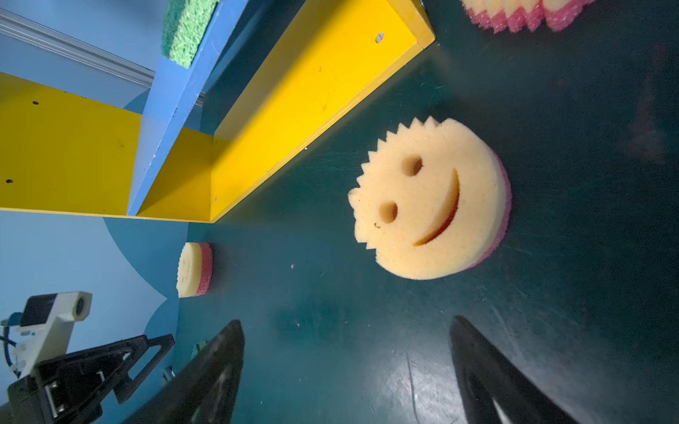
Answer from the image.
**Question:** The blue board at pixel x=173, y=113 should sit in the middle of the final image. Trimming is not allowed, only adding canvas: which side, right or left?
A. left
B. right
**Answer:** A

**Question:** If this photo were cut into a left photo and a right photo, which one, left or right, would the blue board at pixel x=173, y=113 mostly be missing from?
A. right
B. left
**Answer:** A

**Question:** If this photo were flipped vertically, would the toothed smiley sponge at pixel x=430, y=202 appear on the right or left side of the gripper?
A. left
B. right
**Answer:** B

